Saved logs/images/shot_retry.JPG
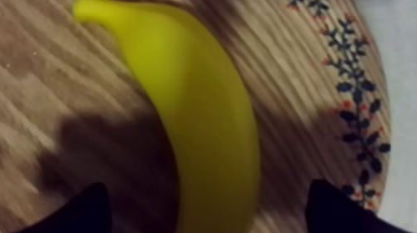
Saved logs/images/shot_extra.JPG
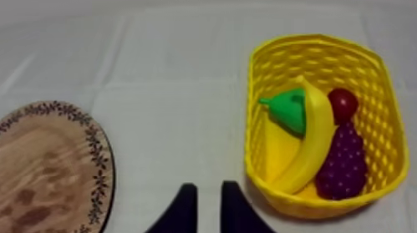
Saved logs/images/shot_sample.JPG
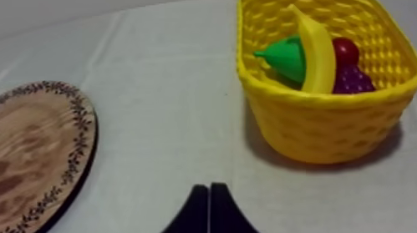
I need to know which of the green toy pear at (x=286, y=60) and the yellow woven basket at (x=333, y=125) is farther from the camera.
Between the green toy pear at (x=286, y=60) and the yellow woven basket at (x=333, y=125), the more distant from the lens is the green toy pear.
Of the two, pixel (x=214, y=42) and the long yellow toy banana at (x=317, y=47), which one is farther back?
Of pixel (x=214, y=42) and the long yellow toy banana at (x=317, y=47), the camera is farther from pixel (x=214, y=42).
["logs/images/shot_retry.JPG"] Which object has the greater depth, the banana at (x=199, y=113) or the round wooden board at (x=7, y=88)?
Comparing the banana at (x=199, y=113) with the round wooden board at (x=7, y=88), the object at greater depth is the round wooden board.
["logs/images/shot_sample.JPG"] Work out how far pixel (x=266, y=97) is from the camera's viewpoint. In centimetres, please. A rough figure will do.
Pixel (x=266, y=97) has a depth from the camera of 25cm.
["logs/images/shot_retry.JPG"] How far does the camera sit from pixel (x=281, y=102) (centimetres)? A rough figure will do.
Pixel (x=281, y=102) sits 13cm from the camera.
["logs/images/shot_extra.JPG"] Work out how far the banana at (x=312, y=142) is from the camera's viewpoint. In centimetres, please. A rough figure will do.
The depth at the banana at (x=312, y=142) is 35cm.
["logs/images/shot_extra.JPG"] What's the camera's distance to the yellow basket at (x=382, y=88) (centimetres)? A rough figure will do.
Along the camera's viewing axis, the yellow basket at (x=382, y=88) is 36cm out.
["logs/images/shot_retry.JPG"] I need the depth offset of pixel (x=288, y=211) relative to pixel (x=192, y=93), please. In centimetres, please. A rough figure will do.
The additional distance from the camera to pixel (x=288, y=211), beyond pixel (x=192, y=93), is 4cm.
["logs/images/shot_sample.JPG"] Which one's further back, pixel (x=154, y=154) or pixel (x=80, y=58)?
Of pixel (x=154, y=154) and pixel (x=80, y=58), the camera is farther from pixel (x=80, y=58).
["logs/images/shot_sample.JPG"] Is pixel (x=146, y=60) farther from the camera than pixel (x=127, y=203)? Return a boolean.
True
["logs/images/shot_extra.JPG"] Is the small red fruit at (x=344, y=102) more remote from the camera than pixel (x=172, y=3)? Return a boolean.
False
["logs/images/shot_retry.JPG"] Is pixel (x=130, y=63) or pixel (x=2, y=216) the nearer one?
Checking pixel (x=130, y=63) against pixel (x=2, y=216), the one with less depth is pixel (x=130, y=63).
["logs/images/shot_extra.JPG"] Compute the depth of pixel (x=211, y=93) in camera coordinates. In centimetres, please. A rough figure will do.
From where the picture was taken, pixel (x=211, y=93) is about 48cm away.
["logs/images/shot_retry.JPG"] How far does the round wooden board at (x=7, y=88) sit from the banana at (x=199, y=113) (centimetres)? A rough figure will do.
The direct distance between the banana at (x=199, y=113) and the round wooden board at (x=7, y=88) works out to 9cm.
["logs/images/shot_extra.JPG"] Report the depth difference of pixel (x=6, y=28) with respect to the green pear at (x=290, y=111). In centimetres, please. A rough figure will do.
The additional distance from the camera to pixel (x=6, y=28), beyond the green pear at (x=290, y=111), is 26cm.
